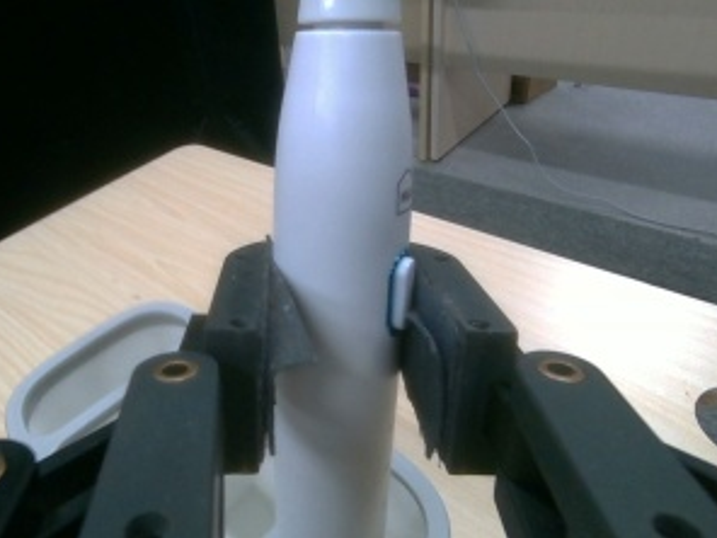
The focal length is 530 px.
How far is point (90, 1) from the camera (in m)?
0.818
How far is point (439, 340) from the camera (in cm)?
7.8
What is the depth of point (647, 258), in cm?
143.1
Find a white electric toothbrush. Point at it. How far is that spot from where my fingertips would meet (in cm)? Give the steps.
Where the fingertips would meet: pixel (329, 280), depth ≈ 11.2 cm
White electric toothbrush: pixel (342, 134), depth ≈ 8.3 cm
Forward = object depth - fingertip depth = 8.3 - 11.2 = -2.9 cm
Right of the fingertips ≈ 0.0 cm
Down from the fingertips ≈ -2.5 cm
Total distance = √(forward² + right² + down²) = √((-2.9)² + 0.0² + (-2.5)²) = 3.8 cm
